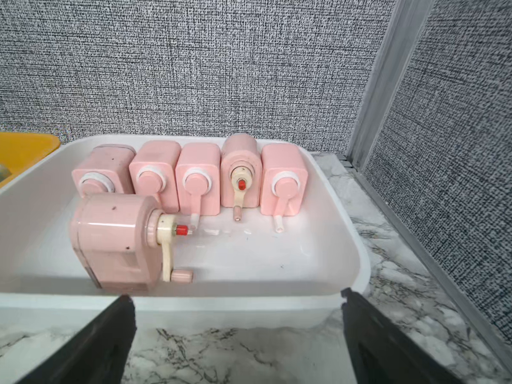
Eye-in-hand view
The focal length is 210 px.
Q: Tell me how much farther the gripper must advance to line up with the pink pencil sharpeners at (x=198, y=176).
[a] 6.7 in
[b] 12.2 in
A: [a] 6.7 in
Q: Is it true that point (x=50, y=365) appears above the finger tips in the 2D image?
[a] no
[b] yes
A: [a] no
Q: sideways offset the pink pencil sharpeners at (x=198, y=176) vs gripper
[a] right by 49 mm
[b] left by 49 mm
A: [b] left by 49 mm
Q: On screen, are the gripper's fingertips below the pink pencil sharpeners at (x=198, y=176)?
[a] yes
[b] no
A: [a] yes
